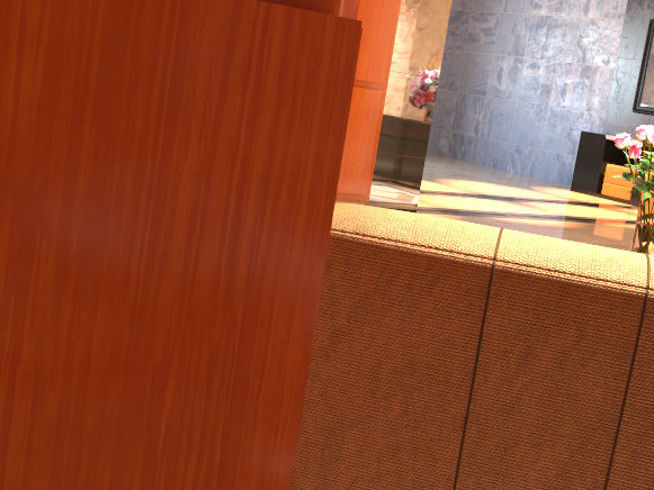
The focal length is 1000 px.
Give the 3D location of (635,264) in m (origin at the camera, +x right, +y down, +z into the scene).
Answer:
(0.30, 0.02, 0.98)

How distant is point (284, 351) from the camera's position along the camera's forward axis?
473 millimetres

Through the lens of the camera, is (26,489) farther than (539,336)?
No

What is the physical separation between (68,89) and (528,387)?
71 cm

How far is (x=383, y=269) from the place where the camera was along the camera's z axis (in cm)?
101

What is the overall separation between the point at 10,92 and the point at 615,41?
49.7 ft

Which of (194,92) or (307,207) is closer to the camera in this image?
(194,92)

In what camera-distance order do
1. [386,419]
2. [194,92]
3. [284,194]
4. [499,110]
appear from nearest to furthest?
1. [194,92]
2. [284,194]
3. [386,419]
4. [499,110]

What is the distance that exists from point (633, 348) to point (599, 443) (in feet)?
0.34

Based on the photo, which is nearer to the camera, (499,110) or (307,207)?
(307,207)

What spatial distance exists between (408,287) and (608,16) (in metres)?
14.7

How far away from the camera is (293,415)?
0.48m

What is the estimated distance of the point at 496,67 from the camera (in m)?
16.5

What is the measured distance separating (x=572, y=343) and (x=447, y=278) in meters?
0.14

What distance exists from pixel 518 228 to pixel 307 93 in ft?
28.5

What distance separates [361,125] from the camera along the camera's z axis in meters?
6.97

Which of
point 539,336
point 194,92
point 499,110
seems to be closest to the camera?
point 194,92

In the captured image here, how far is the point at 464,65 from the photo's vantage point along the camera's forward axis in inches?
672

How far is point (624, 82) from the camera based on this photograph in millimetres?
14413

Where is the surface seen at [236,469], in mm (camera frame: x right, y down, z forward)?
(-42, 105, 472)

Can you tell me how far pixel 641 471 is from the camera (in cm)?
99

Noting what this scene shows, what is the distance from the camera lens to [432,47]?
23.7 ft

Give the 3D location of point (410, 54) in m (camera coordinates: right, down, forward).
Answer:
(0.60, -1.37, 7.13)
